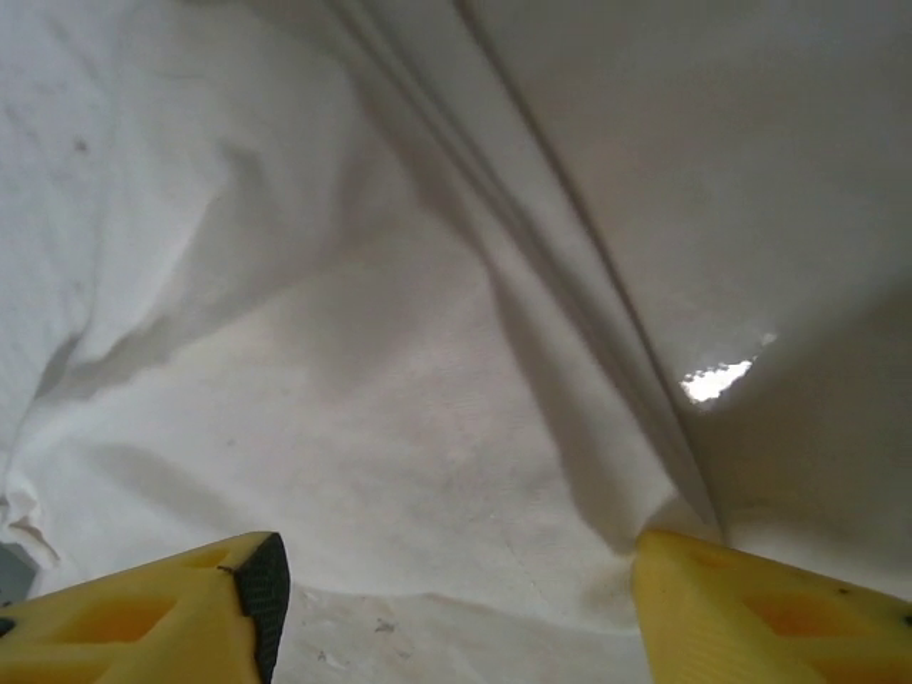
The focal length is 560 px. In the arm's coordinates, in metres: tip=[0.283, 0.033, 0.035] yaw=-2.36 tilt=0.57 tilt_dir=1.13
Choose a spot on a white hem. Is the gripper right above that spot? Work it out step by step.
White hem: pixel (428, 469)
Where the gripper would land: (514, 477)
Offset right in the image ~ -0.020 m
Offset up in the image ~ -0.009 m
Image right, in the arm's axes = (cos(yaw), sin(yaw)) = (cos(-2.36), sin(-2.36)) = (-0.710, -0.704)
Image up, in the arm's axes = (-sin(yaw), cos(yaw)) = (0.704, -0.710)
Move = offset right * image right + offset up * image up = -0.020 * (-0.710, -0.704) + (-0.009) * (0.704, -0.710) = (0.008, 0.020) m
Target = tip + move = (0.283, 0.033) + (0.008, 0.020) = (0.291, 0.053) m
Length of the move = sqrt(0.008**2 + 0.020**2) = 0.022 m
Lined up (within 0.02 m)? 0.022 >= 0.02, so no
